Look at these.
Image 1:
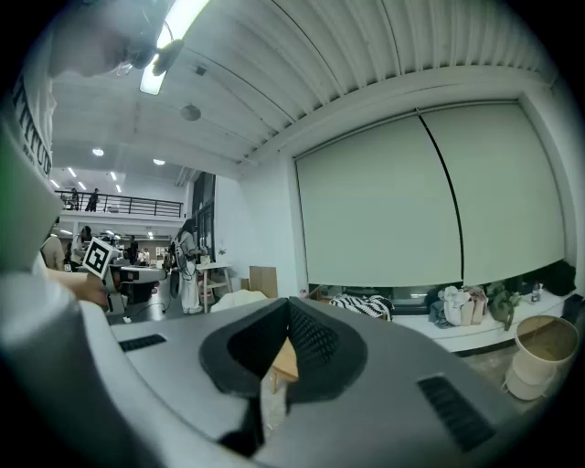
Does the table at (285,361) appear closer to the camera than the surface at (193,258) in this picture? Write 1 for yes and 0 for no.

1

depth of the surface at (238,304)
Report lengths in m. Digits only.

1.86

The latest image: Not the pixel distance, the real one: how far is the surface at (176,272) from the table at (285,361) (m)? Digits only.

2.08

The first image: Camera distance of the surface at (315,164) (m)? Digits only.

1.80

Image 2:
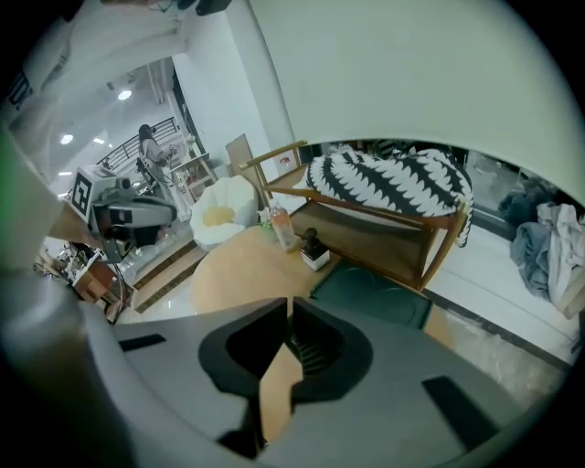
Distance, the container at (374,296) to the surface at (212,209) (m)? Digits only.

1.73

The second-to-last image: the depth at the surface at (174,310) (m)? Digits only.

1.80

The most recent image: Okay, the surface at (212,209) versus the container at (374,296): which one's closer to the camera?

container at (374,296)

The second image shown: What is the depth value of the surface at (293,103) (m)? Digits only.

0.75

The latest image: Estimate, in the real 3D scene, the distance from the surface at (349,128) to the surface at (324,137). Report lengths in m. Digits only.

0.19

